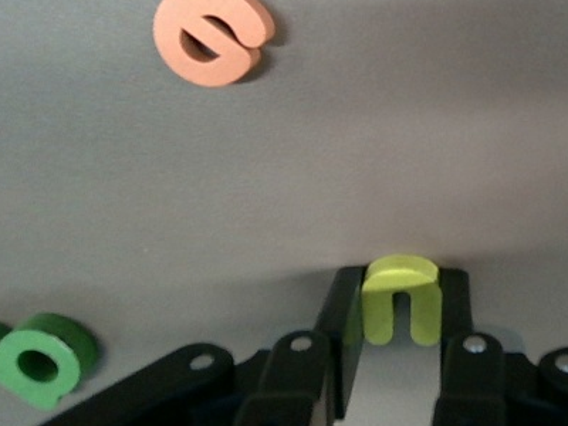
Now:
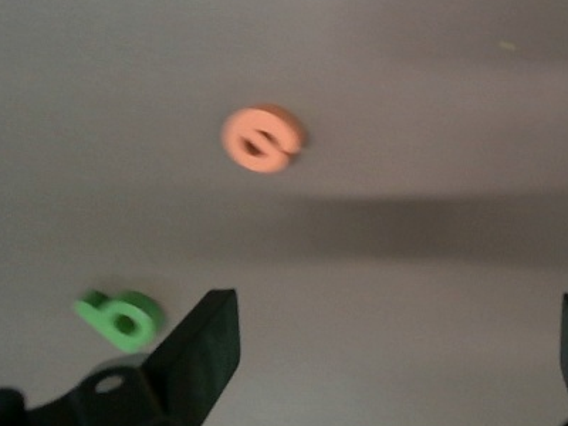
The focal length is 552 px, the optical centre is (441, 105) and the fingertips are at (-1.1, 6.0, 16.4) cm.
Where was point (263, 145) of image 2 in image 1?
[214, 39]
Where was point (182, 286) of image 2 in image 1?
[126, 297]
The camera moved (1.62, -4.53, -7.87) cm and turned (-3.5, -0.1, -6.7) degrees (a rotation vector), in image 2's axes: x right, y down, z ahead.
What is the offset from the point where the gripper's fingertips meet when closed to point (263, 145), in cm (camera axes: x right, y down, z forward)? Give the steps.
Same point in image 1: (214, 39)
Lens distortion: small
Without the rotation = (214, 39) rotated by (3.5, 0.1, 6.7) degrees = (224, -22)
Disparity in y = -22 - 145 = -167 px
Pixels from centre = -22 - 105 = -127 px
Depth = (focal length · move down - pixels from centre · move ahead) / disparity = (552 · (-4.53) - (-127) · (-7.87)) / (-167) = (-2500.56 - 999.49) / (-167) = -3500.05 / (-167) = 21.0 cm
Right of the camera = (x - centre x) · depth / focal length = (263 - 441) · 21.0 / 552 = -6.8 cm
Down from the camera = (y - centre y) · depth / focal length = (145 - 105) · 21.0 / 552 = 1.5 cm
From the fingertips = (right, down, depth) - fingertips = (-6.8, 1.5, 21.0) - (-1.1, 6.0, 16.4) = (-5.7, -4.5, 4.6) cm
Between the fingers? no
